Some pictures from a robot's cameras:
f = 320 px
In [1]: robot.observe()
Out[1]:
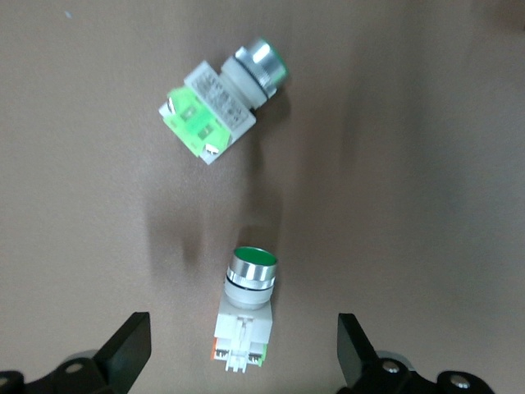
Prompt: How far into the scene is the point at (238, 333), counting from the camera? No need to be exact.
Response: Maybe 17 cm.

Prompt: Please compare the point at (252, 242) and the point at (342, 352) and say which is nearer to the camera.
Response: The point at (342, 352) is nearer.

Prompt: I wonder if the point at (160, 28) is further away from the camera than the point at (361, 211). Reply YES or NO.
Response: NO

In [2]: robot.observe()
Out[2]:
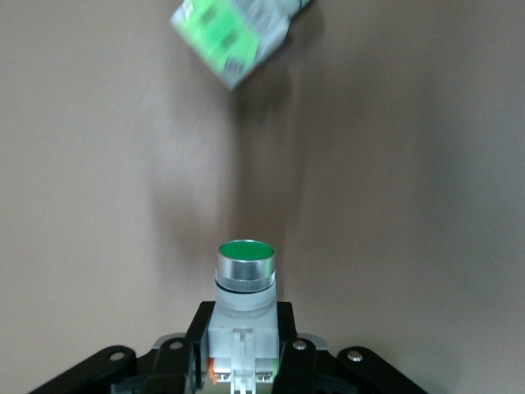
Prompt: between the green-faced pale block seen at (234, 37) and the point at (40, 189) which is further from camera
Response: The point at (40, 189) is deeper.

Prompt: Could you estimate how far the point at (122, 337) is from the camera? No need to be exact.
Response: Close to 20 cm.

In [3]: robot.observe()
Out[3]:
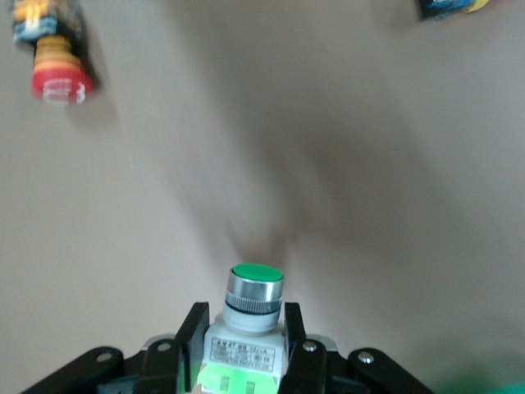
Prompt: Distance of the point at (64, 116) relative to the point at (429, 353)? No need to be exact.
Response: It comes to 34 cm.

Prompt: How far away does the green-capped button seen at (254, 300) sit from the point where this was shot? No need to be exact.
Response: Roughly 15 cm from the viewpoint.

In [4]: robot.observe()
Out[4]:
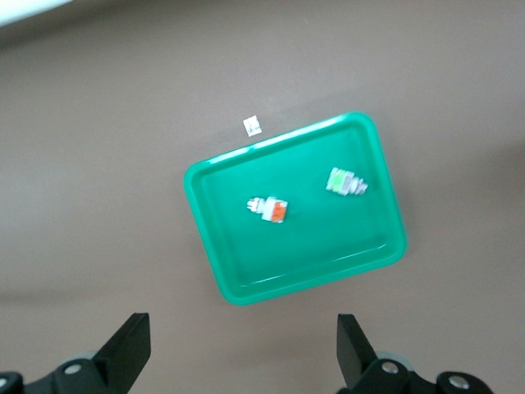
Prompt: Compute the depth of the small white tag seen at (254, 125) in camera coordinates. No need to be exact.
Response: It's about 55 cm away.

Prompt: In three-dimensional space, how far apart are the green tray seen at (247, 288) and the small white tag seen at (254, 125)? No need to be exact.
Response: roughly 29 cm

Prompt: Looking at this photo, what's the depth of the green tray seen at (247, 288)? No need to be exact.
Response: That's 58 cm.

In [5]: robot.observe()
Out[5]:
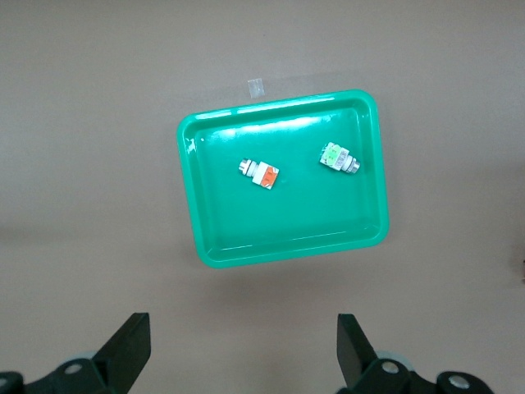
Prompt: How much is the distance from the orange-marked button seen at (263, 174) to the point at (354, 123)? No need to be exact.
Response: Roughly 18 cm.

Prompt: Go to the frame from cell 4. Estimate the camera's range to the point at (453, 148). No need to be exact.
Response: About 54 cm from the camera.

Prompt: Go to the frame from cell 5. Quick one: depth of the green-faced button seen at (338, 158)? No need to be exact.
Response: 54 cm, roughly.

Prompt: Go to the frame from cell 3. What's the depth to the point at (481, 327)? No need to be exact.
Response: Depth: 24 cm.

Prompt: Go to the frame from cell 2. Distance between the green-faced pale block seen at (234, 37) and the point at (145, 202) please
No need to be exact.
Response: About 10 cm, straight-line.

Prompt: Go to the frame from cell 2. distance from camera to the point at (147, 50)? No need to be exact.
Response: Roughly 15 cm from the viewpoint.

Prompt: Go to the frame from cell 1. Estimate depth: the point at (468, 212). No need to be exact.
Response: It's 20 cm away.

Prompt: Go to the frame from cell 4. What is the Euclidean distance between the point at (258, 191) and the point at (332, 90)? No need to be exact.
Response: approx 21 cm

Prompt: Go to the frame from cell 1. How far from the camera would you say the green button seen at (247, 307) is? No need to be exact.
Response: Approximately 18 cm.

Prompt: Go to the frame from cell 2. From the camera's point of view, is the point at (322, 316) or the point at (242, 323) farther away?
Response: The point at (322, 316) is deeper.

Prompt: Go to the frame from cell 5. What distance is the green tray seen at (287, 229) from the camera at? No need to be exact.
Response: Roughly 57 cm.

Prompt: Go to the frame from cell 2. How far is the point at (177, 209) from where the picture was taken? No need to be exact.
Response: It's 17 cm away.

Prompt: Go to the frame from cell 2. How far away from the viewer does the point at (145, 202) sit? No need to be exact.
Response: It's about 17 cm away.

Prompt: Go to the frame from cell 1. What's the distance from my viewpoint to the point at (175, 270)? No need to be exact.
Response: Close to 20 cm.

